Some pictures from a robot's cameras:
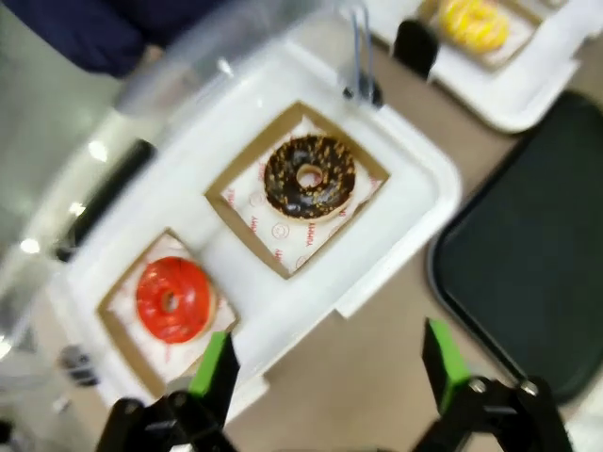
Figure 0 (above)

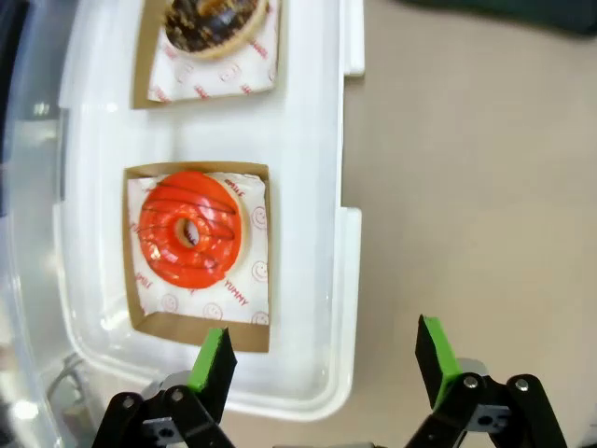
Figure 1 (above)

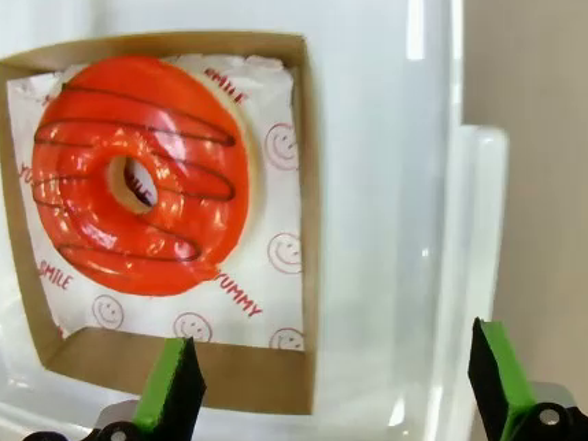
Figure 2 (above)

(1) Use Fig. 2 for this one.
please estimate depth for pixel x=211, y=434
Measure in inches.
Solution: Roughly 9.2 inches from the viewpoint.
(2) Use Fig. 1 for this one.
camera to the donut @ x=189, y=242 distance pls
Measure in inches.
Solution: 10.8 inches, roughly.
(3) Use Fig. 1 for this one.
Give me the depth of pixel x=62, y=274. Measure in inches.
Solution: That's 11.9 inches.
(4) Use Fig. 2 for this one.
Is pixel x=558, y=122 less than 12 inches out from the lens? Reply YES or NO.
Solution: YES
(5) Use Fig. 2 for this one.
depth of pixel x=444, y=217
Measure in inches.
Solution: I'd estimate 6.7 inches.
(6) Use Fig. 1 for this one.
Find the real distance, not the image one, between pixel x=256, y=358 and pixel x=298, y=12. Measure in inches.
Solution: Approximately 11.9 inches.
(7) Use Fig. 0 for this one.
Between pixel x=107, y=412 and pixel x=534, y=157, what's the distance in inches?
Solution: 24.1 inches or so.
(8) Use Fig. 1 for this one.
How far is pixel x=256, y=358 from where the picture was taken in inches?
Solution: Estimated at 11.1 inches.
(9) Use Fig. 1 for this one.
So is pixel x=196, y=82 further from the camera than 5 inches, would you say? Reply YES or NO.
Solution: YES
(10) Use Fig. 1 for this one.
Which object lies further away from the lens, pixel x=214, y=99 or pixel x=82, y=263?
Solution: Pixel x=82, y=263, by depth.
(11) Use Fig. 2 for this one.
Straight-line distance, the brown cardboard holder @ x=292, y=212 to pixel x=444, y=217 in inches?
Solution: 2.3 inches
